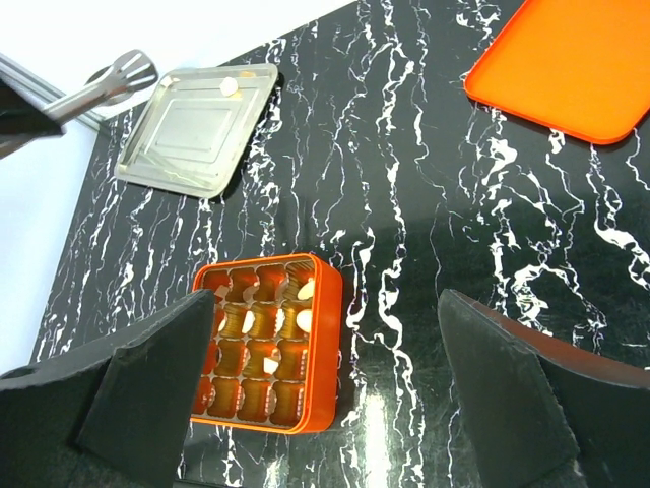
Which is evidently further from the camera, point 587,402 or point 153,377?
point 153,377

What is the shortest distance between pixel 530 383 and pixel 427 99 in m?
0.48

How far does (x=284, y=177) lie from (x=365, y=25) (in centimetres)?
27.0

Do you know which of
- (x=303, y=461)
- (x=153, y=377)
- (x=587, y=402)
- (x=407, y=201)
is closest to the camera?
(x=587, y=402)

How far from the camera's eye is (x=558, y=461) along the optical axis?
73 mm

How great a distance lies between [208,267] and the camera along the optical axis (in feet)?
1.65

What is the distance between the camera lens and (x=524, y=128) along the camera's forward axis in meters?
0.43

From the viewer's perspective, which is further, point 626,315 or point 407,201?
point 407,201

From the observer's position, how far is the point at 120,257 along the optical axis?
70.6 cm

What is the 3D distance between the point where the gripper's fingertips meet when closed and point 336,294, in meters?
0.30

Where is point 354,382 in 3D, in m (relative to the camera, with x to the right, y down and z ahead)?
(0.027, 0.142, 0.422)

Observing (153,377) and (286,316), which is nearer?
(153,377)

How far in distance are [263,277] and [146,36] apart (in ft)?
1.92

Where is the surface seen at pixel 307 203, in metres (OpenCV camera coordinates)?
(-0.030, -0.060, 0.539)

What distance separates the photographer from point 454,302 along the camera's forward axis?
0.438ft

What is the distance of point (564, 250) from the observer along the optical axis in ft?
1.21

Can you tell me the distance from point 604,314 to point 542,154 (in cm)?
17.1

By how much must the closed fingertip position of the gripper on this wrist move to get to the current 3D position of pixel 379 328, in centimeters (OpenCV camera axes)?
(5.6, 6.7, 28.0)

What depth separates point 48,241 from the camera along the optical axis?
0.84m

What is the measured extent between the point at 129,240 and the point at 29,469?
72.2 centimetres

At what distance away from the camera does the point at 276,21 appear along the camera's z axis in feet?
2.30

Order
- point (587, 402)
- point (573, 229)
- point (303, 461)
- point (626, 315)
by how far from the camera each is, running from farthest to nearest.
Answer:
point (303, 461)
point (573, 229)
point (626, 315)
point (587, 402)

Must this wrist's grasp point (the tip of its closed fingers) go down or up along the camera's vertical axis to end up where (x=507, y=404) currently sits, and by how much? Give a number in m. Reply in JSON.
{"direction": "down", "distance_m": 0.018}

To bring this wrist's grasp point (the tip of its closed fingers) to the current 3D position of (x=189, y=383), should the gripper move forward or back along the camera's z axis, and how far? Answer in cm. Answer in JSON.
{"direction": "back", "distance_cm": 2.5}

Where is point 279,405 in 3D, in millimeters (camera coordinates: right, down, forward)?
(-53, 168, 424)

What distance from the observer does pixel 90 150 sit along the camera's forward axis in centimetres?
92.5

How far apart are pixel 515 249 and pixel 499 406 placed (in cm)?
32.6
